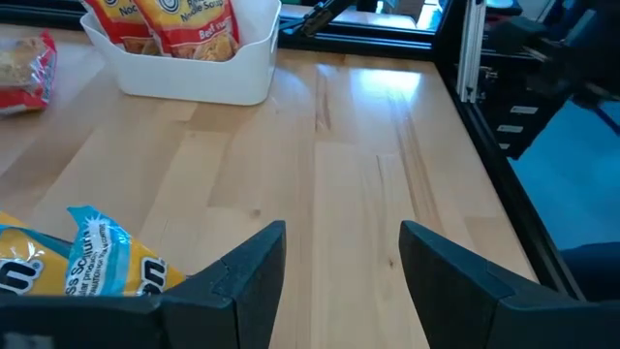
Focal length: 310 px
Which half of the photo should I crop off to remove the snack bag at (192, 24), right or left?
=> left
Which side of the image, left or right, is nearer to the yellow Maruchan packet at (33, 255)?
=> left
